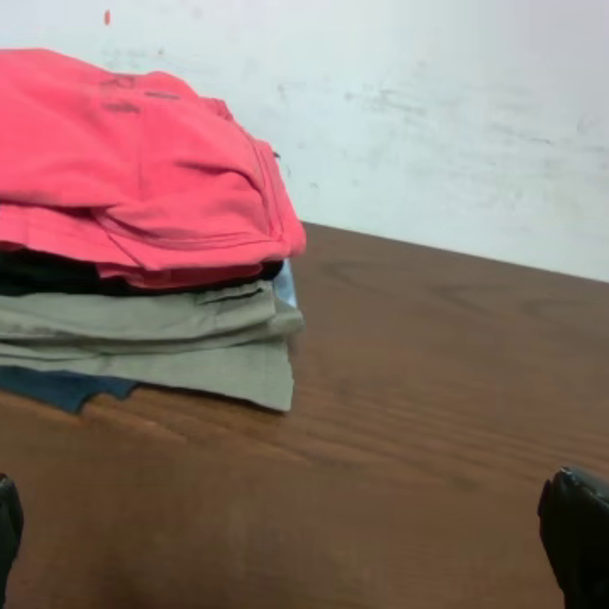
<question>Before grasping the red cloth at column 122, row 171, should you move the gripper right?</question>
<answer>No</answer>
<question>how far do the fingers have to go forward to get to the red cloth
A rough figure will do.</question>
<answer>23 cm</answer>
